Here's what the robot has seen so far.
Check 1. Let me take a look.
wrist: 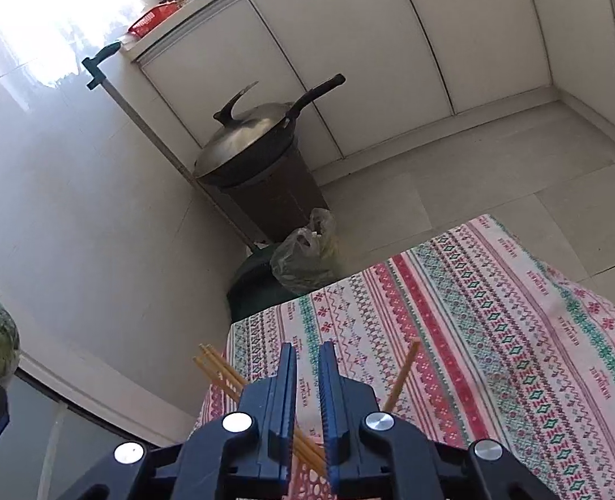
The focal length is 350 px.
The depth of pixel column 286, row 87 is 96.0 cm.
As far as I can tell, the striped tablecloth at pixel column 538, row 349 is 29.1 cm from the camera.
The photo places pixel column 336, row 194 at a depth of 117.1 cm.
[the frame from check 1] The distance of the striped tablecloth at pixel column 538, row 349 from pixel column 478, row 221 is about 21.4 cm.
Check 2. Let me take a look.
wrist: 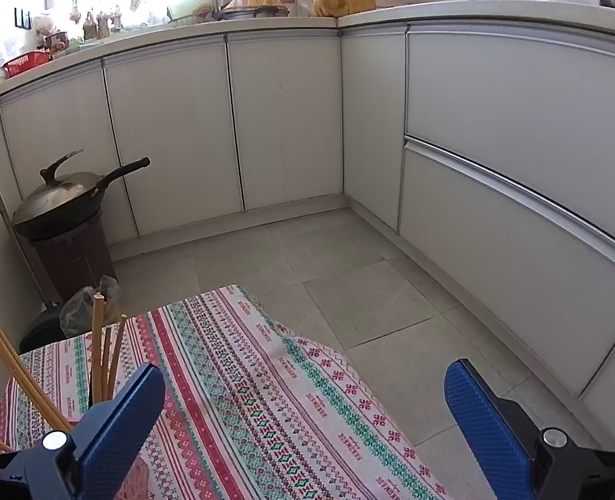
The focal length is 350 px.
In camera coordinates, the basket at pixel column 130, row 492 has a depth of 24.7 cm.
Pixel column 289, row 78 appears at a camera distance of 108.4 cm.
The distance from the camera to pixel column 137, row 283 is 107.6 cm.
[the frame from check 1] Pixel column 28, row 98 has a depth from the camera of 49.9 cm.
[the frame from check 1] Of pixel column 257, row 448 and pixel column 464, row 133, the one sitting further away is pixel column 464, row 133.
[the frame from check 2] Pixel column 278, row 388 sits 41.4 cm from the camera.
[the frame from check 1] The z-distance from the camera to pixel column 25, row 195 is 46.4 cm.
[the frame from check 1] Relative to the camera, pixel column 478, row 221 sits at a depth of 45.2 cm.
